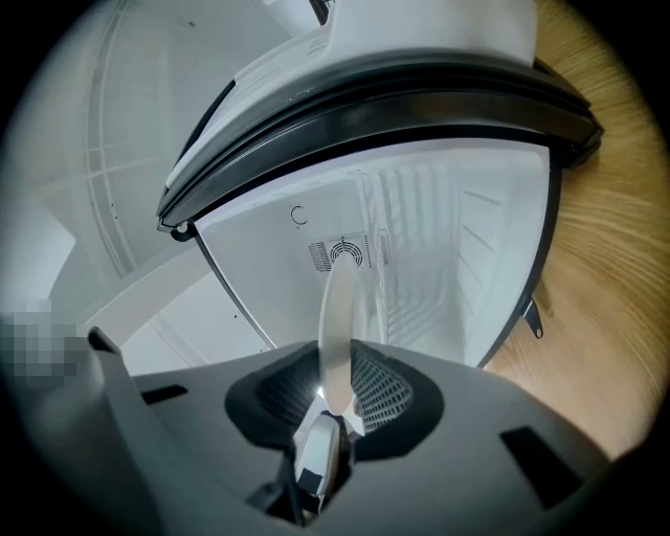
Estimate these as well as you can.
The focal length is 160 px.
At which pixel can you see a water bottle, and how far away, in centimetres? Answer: No water bottle in view
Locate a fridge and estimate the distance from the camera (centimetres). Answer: x=441, y=251, 31.6 centimetres
